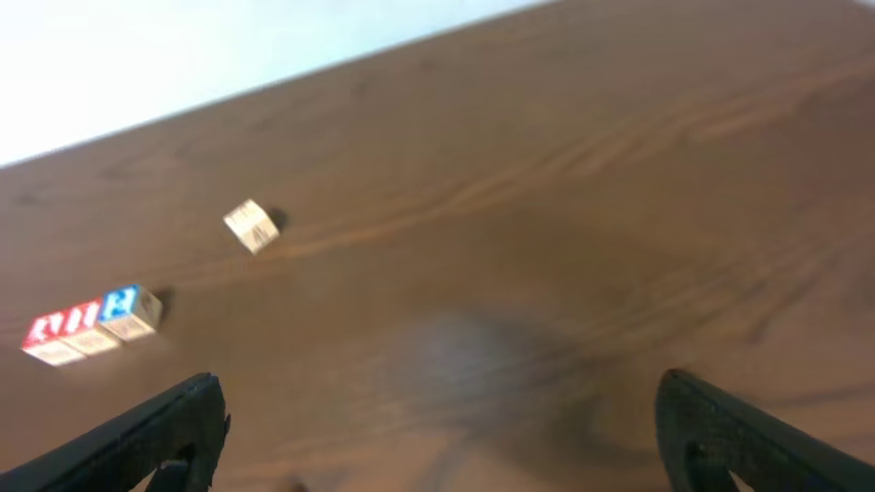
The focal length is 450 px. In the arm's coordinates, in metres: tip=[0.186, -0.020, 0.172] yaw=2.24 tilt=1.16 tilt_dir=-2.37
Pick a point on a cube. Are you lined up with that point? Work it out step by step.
Cube: pixel (86, 336)
Where the gripper would land, going straight down: below the image
Gap right in the image ≈ -0.319 m
Gap up in the image ≈ 0.137 m
Image right, in the arm's axes = (cos(yaw), sin(yaw)) = (cos(2.24), sin(2.24)) = (-0.620, 0.784)
Image up, in the arm's axes = (-sin(yaw), cos(yaw)) = (-0.784, -0.620)
Move = gap right * image right + gap up * image up = -0.319 * (-0.620, 0.784) + 0.137 * (-0.784, -0.620) = (0.090, -0.335) m
Goal = tip + move = (0.186, -0.020) + (0.090, -0.335) = (0.276, -0.355) m
Length of the move = sqrt(0.090^2 + (-0.335)^2) = 0.347 m
Lined up (within 0.02 m)? 0.347 >= 0.02, so no
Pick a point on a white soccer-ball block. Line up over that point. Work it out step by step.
White soccer-ball block: pixel (250, 224)
Where the gripper would land, going straight down: below the image
Gap right in the image ≈ -0.199 m
Gap up in the image ≈ 0.232 m
Image right, in the arm's axes = (cos(yaw), sin(yaw)) = (cos(2.24), sin(2.24)) = (-0.620, 0.784)
Image up, in the arm's axes = (-sin(yaw), cos(yaw)) = (-0.784, -0.620)
Move = gap right * image right + gap up * image up = -0.199 * (-0.620, 0.784) + 0.232 * (-0.784, -0.620) = (-0.059, -0.300) m
Goal = tip + move = (0.186, -0.020) + (-0.059, -0.300) = (0.127, -0.320) m
Length of the move = sqrt((-0.059)^2 + (-0.300)^2) = 0.306 m
Already lined up (within 0.02 m)? 0.306 >= 0.02, so no
